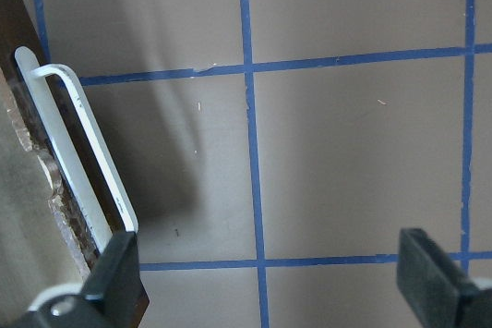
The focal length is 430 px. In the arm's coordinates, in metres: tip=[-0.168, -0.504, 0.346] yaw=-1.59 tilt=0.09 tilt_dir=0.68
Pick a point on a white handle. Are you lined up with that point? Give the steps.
White handle: at (35, 73)
Where the gripper would land: (269, 125)
Offset right in the picture ≈ -0.185 m
Offset up in the picture ≈ 0.064 m
Picture right, in the arm's axes = (cos(yaw), sin(yaw)) = (cos(-1.59), sin(-1.59)) = (-0.019, -1.000)
Picture up, in the arm's axes = (-sin(yaw), cos(yaw)) = (1.000, -0.019)
Move = offset right · picture right + offset up · picture up = -0.185 · (-0.019, -1.000) + 0.064 · (1.000, -0.019) = (0.068, 0.184) m
Target = tip + move = (-0.168, -0.504) + (0.068, 0.184) = (-0.100, -0.320) m
Distance to move = √(0.068² + 0.184²) = 0.196 m
Lined up (within 0.02 m)? 0.196 ≥ 0.02, so no
